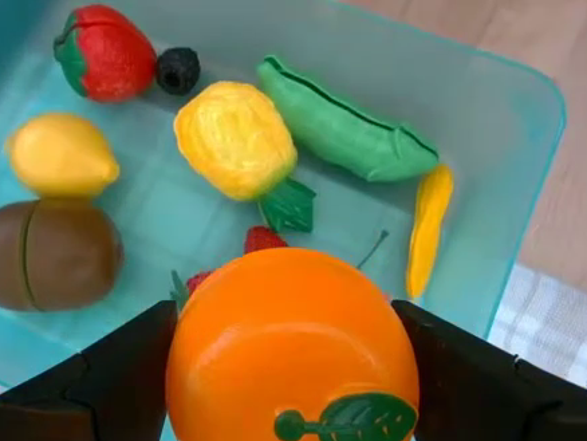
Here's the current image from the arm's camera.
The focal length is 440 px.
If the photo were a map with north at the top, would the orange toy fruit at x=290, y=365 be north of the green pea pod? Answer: no
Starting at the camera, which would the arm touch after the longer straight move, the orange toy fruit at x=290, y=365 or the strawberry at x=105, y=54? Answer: the strawberry
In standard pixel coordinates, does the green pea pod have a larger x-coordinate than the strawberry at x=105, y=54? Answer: yes
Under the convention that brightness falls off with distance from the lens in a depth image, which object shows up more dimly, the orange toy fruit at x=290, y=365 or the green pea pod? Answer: the green pea pod
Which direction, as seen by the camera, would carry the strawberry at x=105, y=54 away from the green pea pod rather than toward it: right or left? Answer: left
